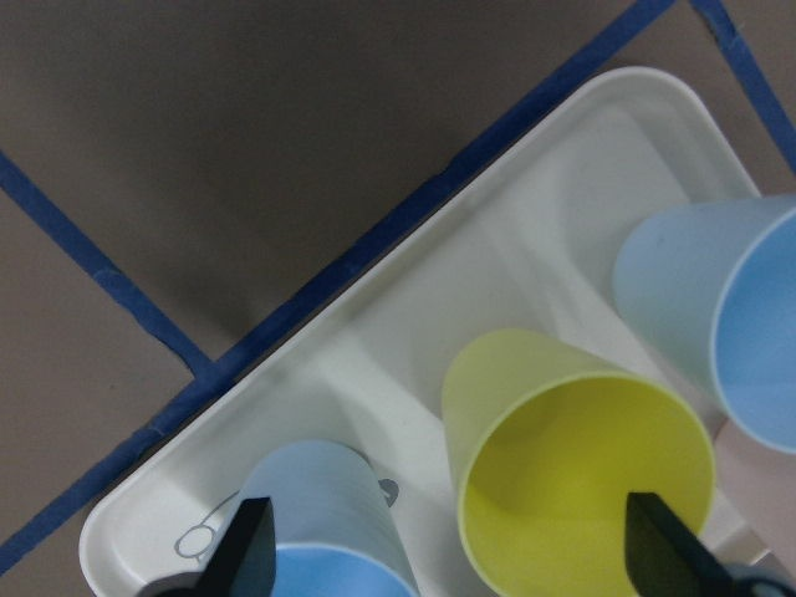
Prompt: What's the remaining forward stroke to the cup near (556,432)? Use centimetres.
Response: 7.5 cm

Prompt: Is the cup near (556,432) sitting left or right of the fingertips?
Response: right

